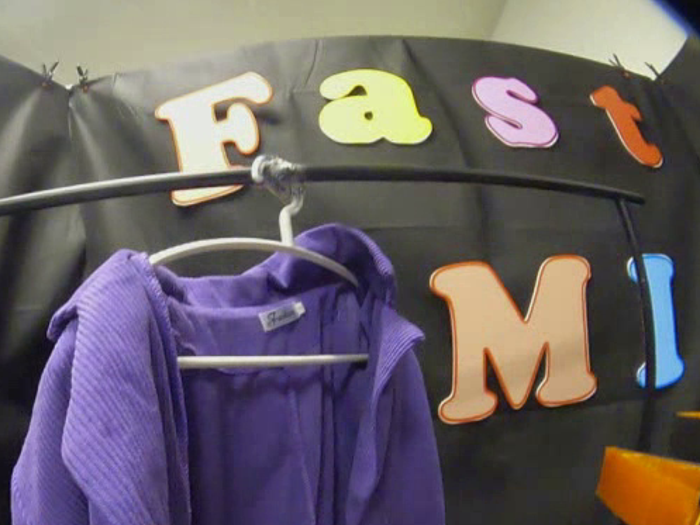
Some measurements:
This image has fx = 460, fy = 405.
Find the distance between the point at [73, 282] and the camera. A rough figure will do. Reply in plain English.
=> I'd say 0.75 meters.
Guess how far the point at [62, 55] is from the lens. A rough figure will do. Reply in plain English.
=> Somewhere near 1.06 meters.
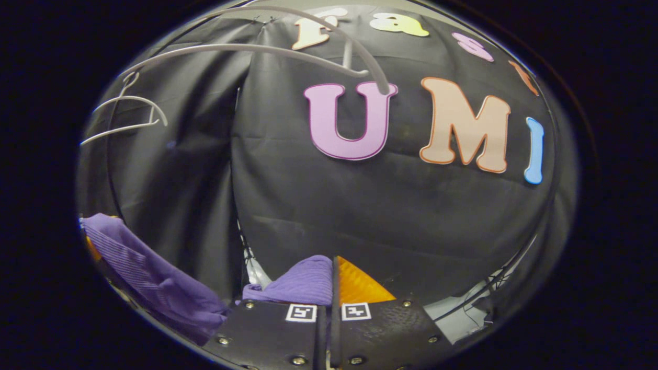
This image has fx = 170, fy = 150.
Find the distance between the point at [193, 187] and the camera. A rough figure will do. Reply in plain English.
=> I'd say 0.46 meters.
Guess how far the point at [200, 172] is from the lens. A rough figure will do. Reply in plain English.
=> Somewhere near 0.48 meters.
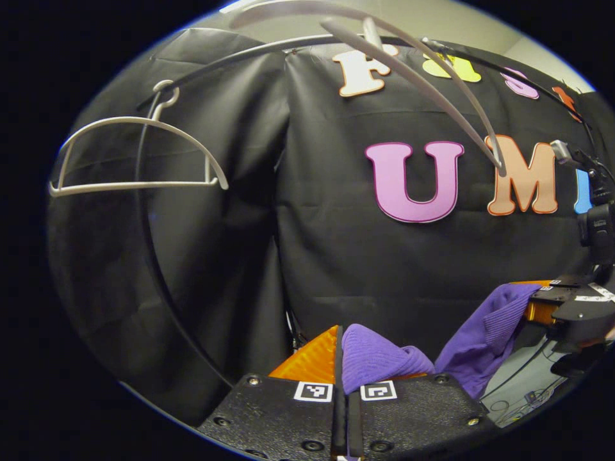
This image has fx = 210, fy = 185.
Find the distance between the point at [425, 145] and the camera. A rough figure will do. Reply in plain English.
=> I'd say 0.47 meters.
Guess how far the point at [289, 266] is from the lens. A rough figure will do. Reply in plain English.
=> Somewhere near 0.68 meters.
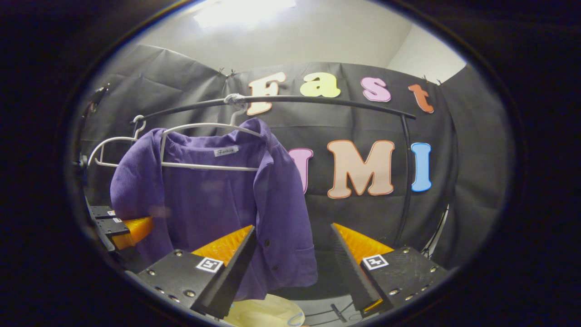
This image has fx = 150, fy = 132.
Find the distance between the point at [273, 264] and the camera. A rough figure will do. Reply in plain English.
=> I'd say 0.31 meters.
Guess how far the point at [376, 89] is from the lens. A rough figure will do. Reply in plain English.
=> Somewhere near 0.65 meters.
